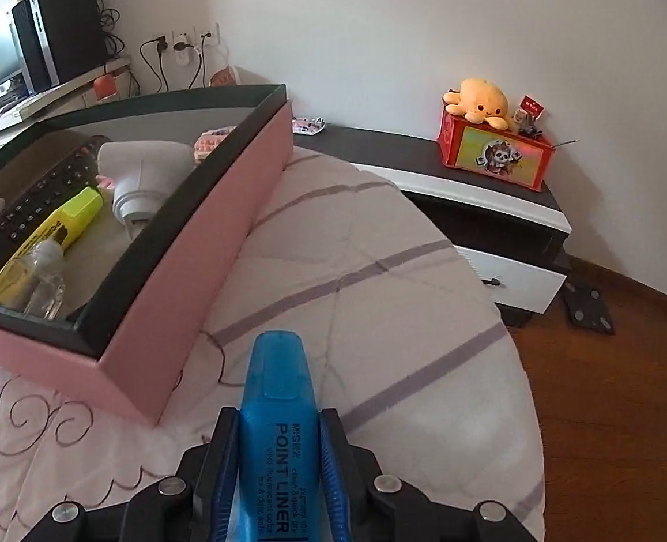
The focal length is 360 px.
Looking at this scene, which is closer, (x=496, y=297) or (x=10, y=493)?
(x=10, y=493)

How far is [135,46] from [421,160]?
1.077 meters

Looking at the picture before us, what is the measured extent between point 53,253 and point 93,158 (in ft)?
0.381

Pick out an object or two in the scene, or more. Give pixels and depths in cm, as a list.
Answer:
- blue highlighter (279,455): 8.9 cm

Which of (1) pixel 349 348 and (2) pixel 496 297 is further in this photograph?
(2) pixel 496 297

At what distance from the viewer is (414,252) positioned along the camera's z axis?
18.9 cm

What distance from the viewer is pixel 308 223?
202 mm

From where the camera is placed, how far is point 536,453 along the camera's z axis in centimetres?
11.5

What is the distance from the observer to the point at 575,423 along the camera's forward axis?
84.2 cm

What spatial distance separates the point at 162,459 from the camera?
4.05 inches

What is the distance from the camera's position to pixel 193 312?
139 millimetres

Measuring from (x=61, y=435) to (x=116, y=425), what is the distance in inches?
1.11

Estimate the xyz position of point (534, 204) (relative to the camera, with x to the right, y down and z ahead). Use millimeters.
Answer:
(581, -211, 900)

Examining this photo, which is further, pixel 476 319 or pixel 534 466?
pixel 476 319

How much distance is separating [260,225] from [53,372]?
0.438ft

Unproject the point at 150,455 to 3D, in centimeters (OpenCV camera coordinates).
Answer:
(-6.5, 6.6, 10.3)

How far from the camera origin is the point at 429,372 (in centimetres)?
13.6

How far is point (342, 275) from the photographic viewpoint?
0.172 meters
